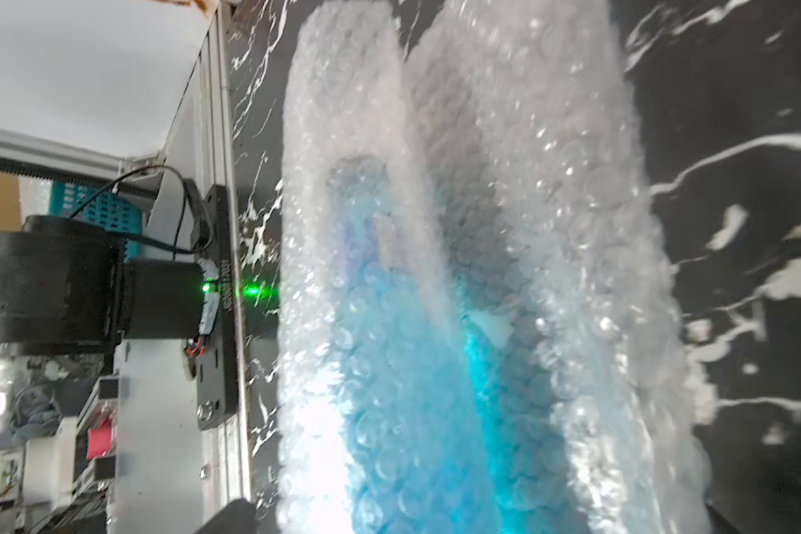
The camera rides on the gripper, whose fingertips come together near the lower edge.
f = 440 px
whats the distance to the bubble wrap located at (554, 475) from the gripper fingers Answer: Around 4.7 centimetres
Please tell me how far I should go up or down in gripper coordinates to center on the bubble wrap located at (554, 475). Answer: Down 2.3 centimetres
